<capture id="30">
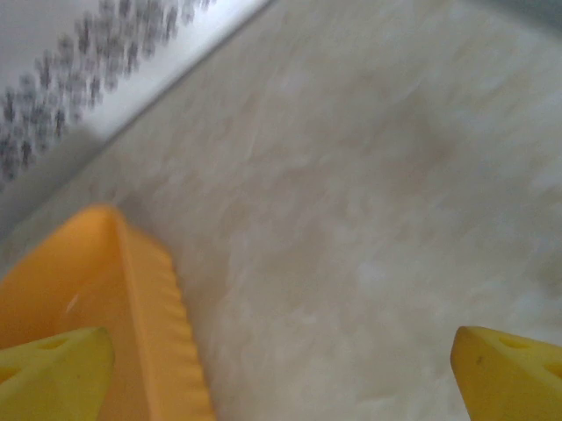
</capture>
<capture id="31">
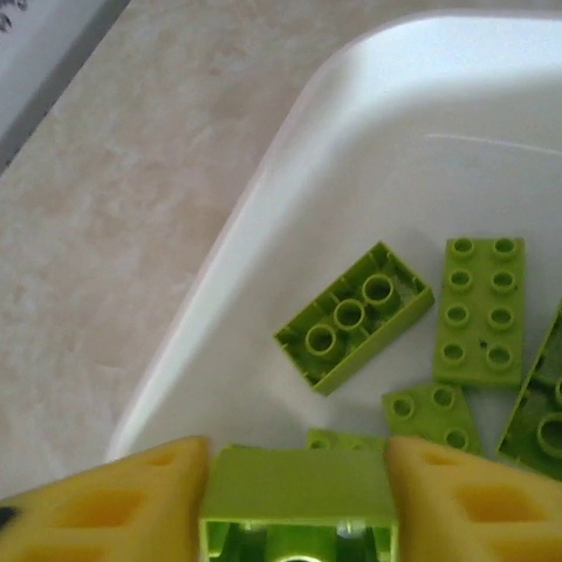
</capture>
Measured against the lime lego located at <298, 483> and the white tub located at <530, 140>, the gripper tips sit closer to the lime lego.
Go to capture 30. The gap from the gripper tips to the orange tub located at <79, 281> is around 291 millimetres.
